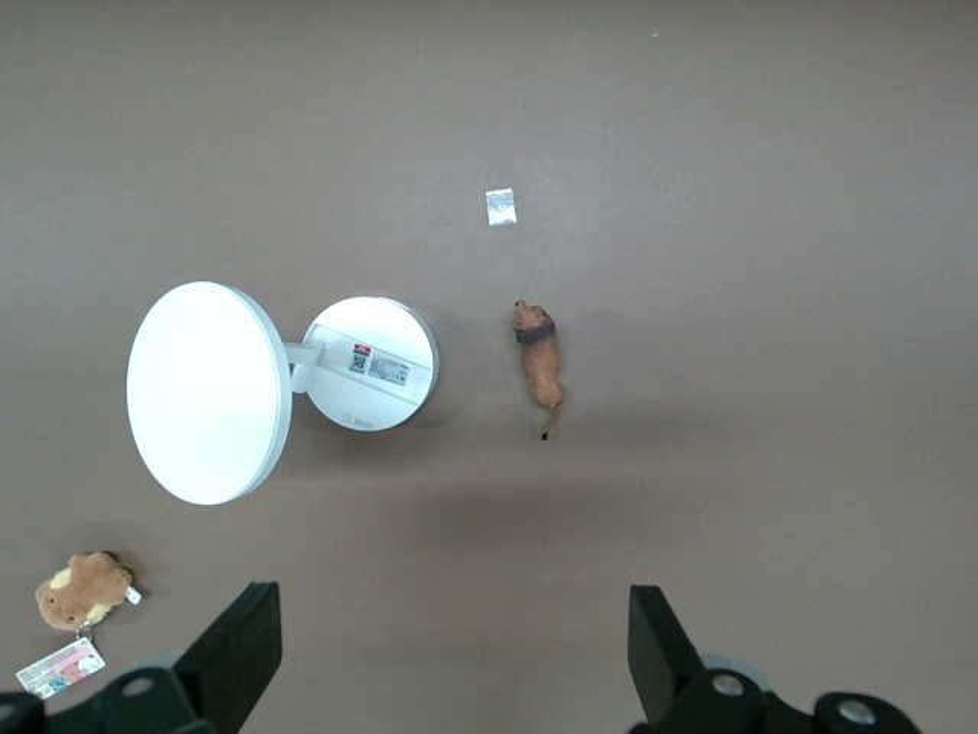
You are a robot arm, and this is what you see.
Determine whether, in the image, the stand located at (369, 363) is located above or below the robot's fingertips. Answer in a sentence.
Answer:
In the image, the stand located at (369, 363) is above the robot's fingertips.
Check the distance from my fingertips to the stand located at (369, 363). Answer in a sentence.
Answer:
The gap is 376 millimeters.
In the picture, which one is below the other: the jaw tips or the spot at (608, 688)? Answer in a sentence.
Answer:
The spot at (608, 688) appears below the jaw tips in the picture.
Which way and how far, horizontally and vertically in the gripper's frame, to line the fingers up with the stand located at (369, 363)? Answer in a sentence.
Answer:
The in-plane displacement from the gripper axis to the stand located at (369, 363) amounts to 100 millimeters to the left and 40 millimeters up.
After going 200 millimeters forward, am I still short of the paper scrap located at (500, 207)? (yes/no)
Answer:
yes
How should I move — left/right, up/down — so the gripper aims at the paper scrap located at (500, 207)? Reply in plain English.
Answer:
16 millimeters to the right and 177 millimeters up to line up with the paper scrap located at (500, 207).
